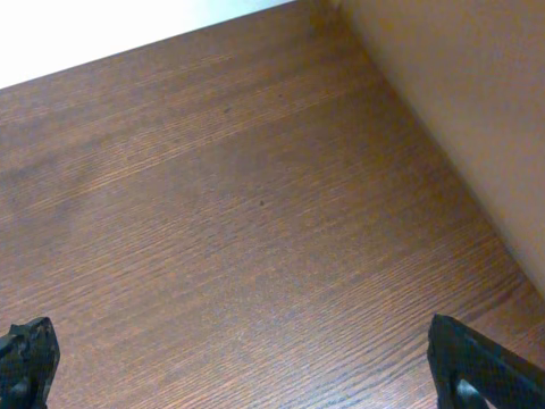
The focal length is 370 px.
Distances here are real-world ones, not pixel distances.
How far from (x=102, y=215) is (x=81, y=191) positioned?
0.033 metres

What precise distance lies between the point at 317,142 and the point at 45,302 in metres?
0.302

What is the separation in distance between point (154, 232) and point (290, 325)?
148 mm

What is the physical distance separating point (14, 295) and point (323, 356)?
10.63 inches

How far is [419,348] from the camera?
1.124 ft

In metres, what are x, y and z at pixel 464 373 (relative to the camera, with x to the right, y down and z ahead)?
(0.040, 0.036, 0.082)

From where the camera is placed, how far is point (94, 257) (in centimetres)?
31.5

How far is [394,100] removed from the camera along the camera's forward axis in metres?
0.441

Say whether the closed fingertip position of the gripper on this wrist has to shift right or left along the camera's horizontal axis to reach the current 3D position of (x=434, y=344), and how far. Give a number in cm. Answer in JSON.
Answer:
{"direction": "right", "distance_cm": 5.0}

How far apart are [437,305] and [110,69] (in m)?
0.410

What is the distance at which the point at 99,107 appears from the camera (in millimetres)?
367

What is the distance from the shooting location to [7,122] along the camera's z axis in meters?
0.343

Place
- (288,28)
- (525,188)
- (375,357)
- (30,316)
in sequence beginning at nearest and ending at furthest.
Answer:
(30,316)
(375,357)
(525,188)
(288,28)

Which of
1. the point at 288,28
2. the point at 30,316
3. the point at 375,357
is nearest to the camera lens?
the point at 30,316

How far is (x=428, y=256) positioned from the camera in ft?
1.236

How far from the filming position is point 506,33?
0.324 metres

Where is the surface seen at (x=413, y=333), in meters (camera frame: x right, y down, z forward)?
(0.126, 0.116, 0.346)

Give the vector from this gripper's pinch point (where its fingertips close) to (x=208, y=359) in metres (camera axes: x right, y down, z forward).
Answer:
(-0.044, 0.095, 0.210)

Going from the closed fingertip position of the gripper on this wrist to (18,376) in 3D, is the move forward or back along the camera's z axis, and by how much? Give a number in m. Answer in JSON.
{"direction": "back", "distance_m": 0.019}

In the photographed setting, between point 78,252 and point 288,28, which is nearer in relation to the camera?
point 78,252

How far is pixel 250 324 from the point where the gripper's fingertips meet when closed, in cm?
23.7

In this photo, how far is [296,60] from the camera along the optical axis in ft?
1.432

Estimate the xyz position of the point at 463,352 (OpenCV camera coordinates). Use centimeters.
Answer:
(4.0, 3.2, 8.3)

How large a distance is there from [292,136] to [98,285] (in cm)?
24.2

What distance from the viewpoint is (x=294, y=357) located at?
12.54 inches

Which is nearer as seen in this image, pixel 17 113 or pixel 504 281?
pixel 17 113

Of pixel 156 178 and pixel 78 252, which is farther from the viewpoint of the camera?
pixel 156 178
